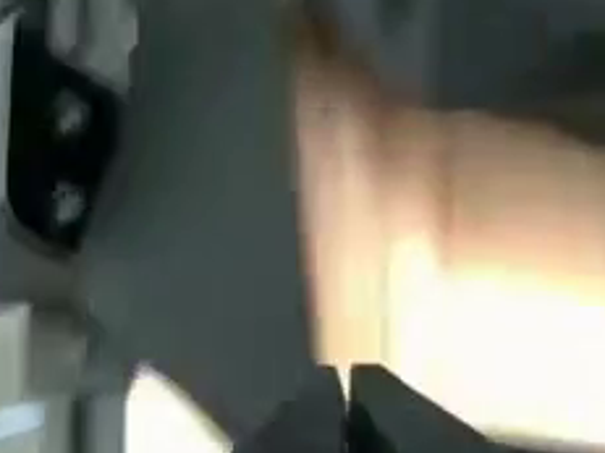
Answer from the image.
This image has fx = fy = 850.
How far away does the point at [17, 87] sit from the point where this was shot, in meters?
0.145 m
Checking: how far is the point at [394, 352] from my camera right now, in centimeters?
16.6 cm
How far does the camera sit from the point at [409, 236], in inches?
6.8 in
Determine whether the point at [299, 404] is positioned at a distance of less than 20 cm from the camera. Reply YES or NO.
YES
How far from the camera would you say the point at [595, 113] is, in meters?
0.168 m
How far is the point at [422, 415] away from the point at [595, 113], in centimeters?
10.1 cm
